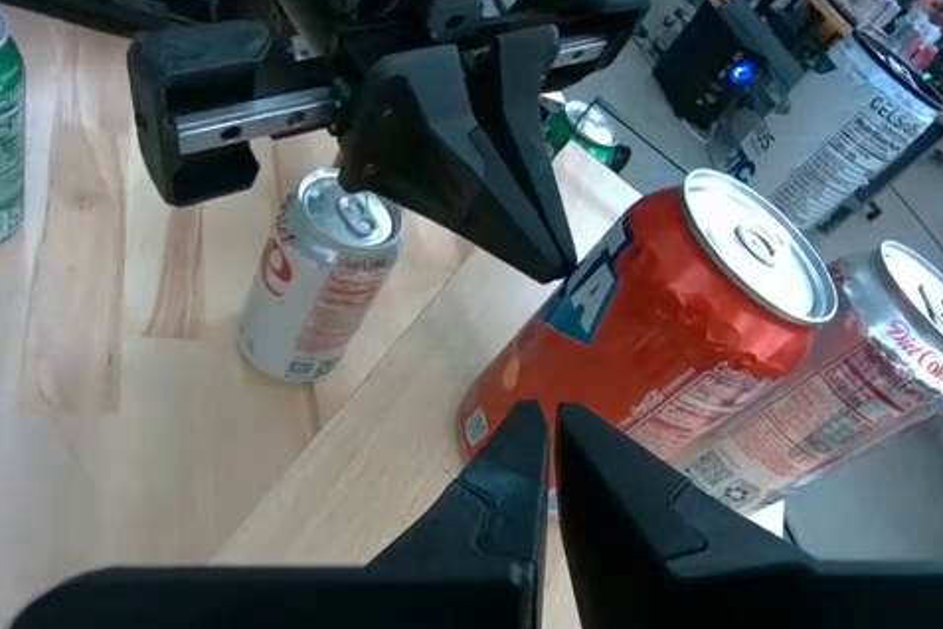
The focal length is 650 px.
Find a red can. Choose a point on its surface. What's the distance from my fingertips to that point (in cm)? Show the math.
Where the fingertips would meet: pixel (565, 433), depth ≈ 10.9 cm
Red can: pixel (679, 321), depth ≈ 16.3 cm
Ahead = object depth - fingertip depth = 16.3 - 10.9 = 5.4 cm
Right of the fingertips ≈ 3.4 cm
Down from the fingertips ≈ -1.9 cm
Total distance = √(ahead² + right² + down²) = √(5.4² + 3.4² + (-1.9)²) = 6.7 cm
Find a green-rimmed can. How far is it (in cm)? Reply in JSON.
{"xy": [578, 123], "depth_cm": 51.2}
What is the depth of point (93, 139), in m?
0.420
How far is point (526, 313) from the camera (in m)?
0.302
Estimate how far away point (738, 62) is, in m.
3.269
